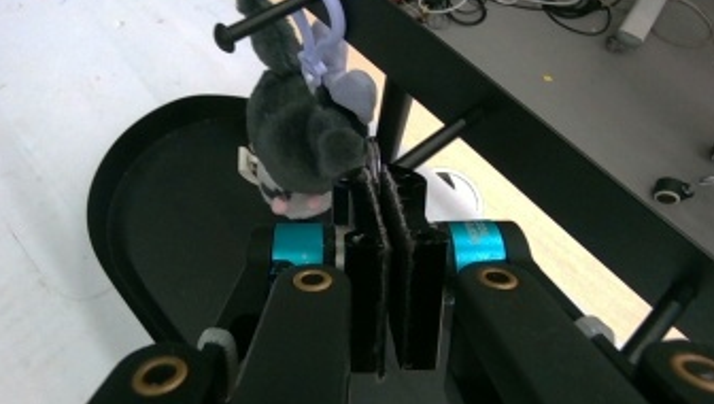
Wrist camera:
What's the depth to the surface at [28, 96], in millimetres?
331 millimetres
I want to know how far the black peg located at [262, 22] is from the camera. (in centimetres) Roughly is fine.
14 centimetres
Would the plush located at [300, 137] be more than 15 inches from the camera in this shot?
No
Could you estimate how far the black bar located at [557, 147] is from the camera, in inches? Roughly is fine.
5 inches
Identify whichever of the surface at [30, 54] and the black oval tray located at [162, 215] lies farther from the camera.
The surface at [30, 54]
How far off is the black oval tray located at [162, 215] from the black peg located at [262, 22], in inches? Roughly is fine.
8 inches
